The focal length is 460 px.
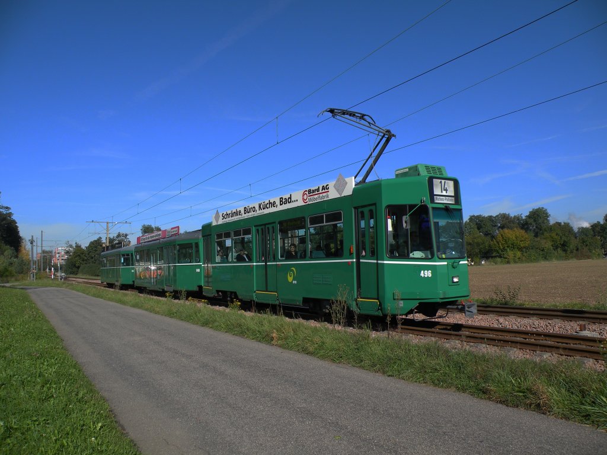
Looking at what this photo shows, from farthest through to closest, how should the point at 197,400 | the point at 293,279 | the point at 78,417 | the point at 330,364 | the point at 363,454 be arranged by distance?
the point at 293,279
the point at 330,364
the point at 197,400
the point at 78,417
the point at 363,454

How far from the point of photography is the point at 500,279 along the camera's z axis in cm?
3953

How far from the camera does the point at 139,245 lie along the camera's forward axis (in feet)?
108

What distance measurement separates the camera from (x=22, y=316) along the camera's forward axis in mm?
15180

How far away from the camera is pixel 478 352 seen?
7.12 meters

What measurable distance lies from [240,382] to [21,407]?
269 cm

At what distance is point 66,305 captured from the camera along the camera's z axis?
2241 centimetres

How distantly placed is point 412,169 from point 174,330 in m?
7.27

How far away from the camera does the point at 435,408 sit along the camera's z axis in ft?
17.1

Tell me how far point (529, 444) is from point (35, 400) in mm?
5426

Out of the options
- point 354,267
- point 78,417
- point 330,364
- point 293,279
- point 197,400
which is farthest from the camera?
point 293,279

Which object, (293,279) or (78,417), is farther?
(293,279)

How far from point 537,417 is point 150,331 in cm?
969

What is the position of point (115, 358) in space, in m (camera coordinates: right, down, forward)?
(-3.61, 2.51, 8.80)

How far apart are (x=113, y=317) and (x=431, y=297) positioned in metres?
11.0

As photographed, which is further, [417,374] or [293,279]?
[293,279]

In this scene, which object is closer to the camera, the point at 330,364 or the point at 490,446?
the point at 490,446

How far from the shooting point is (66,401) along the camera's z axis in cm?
550

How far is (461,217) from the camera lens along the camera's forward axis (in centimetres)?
1094

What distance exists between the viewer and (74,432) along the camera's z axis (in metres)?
4.49

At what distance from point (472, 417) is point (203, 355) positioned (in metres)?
5.23

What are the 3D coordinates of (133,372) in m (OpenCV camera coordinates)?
(-2.81, 2.39, 7.59)

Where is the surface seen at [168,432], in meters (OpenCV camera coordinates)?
(-1.44, 2.18, 4.88)
